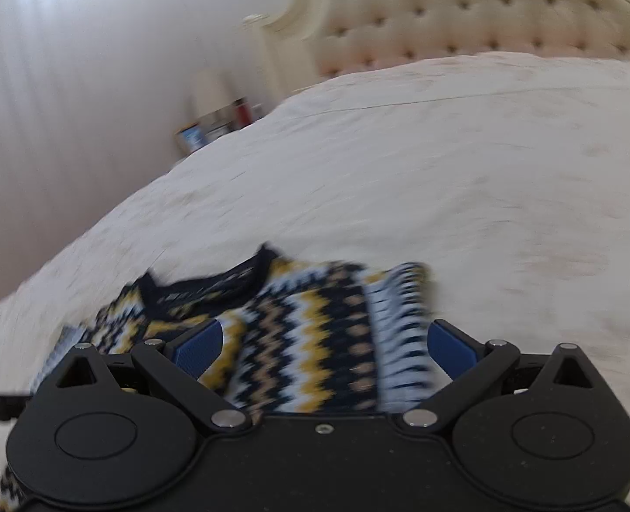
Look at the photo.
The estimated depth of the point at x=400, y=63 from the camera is 92.8 centimeters.
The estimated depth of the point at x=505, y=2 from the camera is 60.3 centimeters.
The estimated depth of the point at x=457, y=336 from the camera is 10.7 centimeters.
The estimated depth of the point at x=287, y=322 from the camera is 24.4 centimeters.
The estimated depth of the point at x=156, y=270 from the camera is 38.5 centimeters.
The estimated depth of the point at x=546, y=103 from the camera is 43.0 centimeters.
